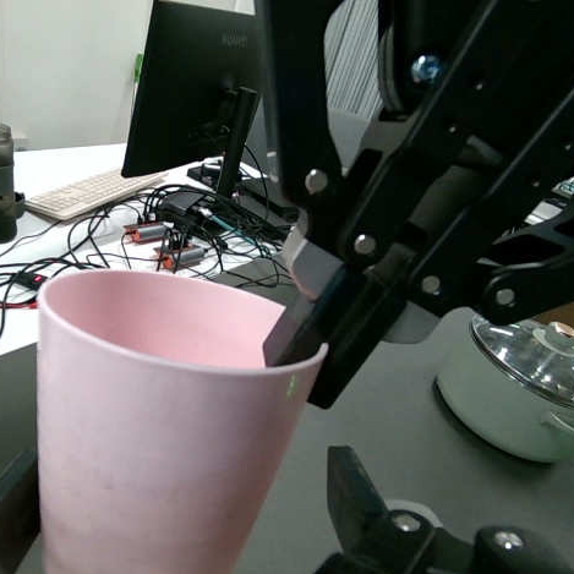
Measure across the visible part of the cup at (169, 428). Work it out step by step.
Real span: about 6.7 cm
Edges: (38, 428), (295, 428)
Apparent span = 295 - 38 = 257 px
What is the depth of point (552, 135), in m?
0.119
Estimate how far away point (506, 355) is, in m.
0.726
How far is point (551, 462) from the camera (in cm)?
73.8
